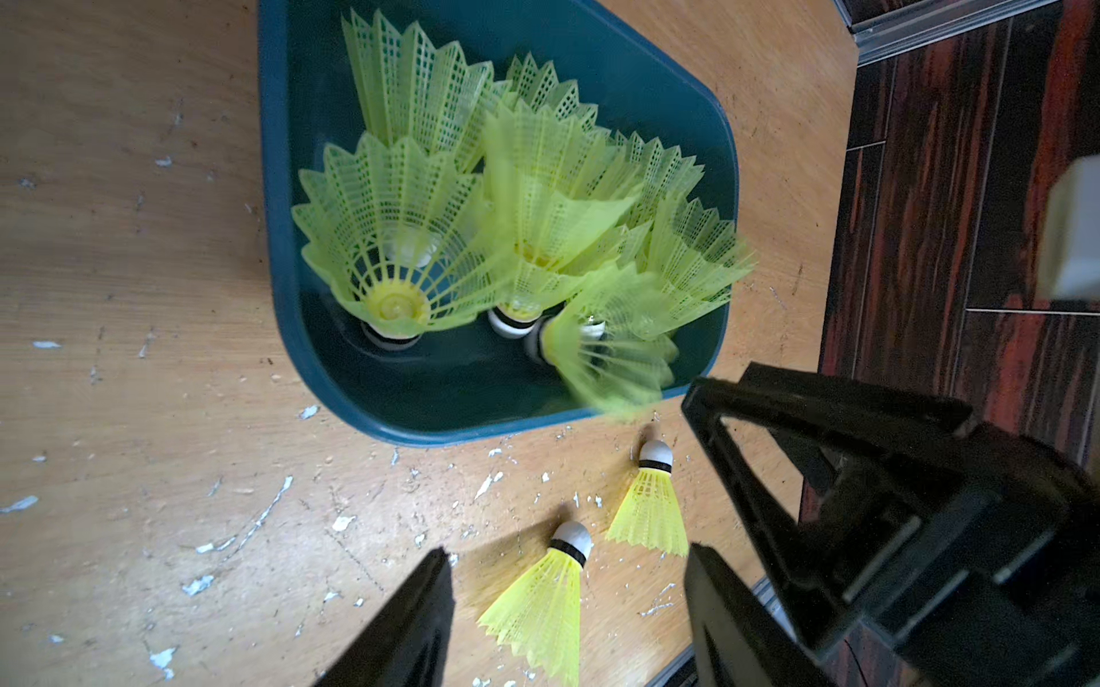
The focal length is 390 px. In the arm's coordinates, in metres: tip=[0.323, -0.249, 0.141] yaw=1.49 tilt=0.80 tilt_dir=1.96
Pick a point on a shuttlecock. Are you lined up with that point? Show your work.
Shuttlecock: at (647, 523)
Spot straight below the gripper: (381, 428)
Offset right in the image ≈ 0.165 m
Offset up in the image ≈ -0.096 m
Image right, in the arm's axes = (cos(yaw), sin(yaw)) = (cos(1.49), sin(1.49)) = (0.081, 0.997)
Image up, in the arm's axes = (-sin(yaw), cos(yaw)) = (-0.997, 0.081)
Move = offset right · image right + offset up · image up = 0.165 · (0.081, 0.997) + (-0.096) · (-0.997, 0.081) = (0.109, 0.157) m
Target = tip + move = (0.323, -0.249) + (0.109, 0.157) = (0.432, -0.092) m
Distance to move = √(0.109² + 0.157²) = 0.191 m
Lined up (within 0.02 m)? 0.191 ≥ 0.02, so no
